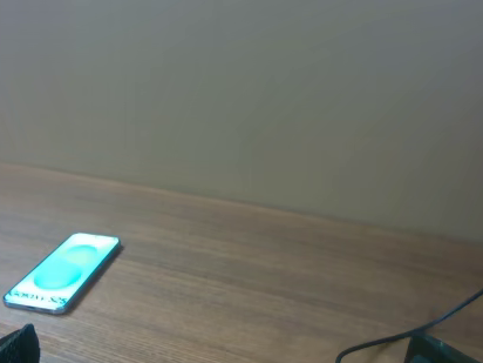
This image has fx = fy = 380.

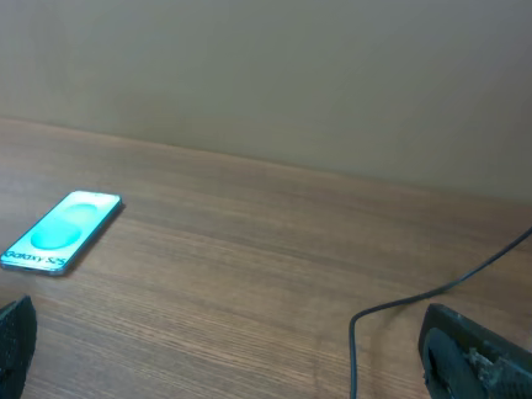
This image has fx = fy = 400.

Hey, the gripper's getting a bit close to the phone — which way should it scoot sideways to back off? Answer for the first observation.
right
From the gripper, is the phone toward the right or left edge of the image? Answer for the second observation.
left
